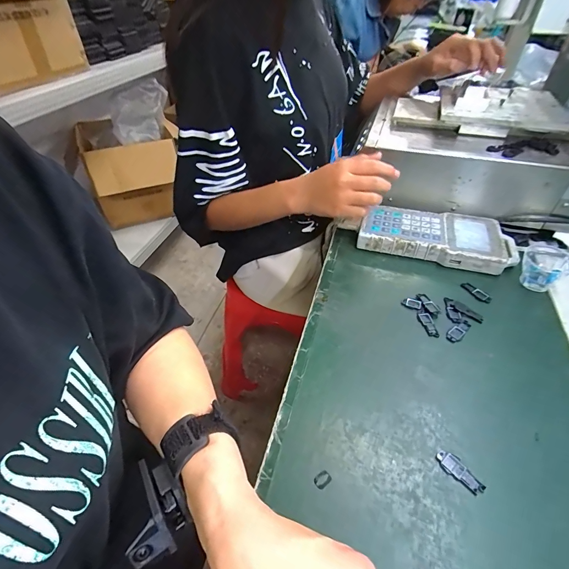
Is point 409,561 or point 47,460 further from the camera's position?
point 409,561

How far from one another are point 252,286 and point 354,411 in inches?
18.70

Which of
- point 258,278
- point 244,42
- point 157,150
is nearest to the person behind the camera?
point 244,42

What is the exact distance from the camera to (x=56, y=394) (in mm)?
189

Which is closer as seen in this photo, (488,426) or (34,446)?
(34,446)

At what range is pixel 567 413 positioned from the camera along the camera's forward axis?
0.321 m

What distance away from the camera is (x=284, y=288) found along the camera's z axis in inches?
28.30

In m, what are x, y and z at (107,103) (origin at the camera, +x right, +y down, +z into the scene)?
(-0.653, -0.667, 1.214)

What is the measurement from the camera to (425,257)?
1.575ft

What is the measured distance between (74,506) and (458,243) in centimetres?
50.3

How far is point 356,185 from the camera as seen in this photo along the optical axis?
44.8 centimetres

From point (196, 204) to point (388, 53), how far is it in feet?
2.888

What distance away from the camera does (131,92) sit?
1198 millimetres

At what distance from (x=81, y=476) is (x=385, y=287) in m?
0.378

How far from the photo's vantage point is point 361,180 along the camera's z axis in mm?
445

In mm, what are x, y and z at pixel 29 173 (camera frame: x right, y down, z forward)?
(-154, -67, 199)

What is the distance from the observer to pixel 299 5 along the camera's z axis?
49.2 centimetres

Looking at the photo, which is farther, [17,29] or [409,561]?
[17,29]

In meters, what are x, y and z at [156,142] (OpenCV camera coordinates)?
(-0.488, -0.543, 1.256)

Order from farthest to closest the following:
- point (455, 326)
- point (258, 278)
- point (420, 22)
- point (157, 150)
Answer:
point (420, 22) → point (157, 150) → point (258, 278) → point (455, 326)

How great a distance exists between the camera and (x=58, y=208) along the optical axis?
0.210 m

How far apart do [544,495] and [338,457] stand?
0.552ft

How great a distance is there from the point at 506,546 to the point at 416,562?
7.1cm
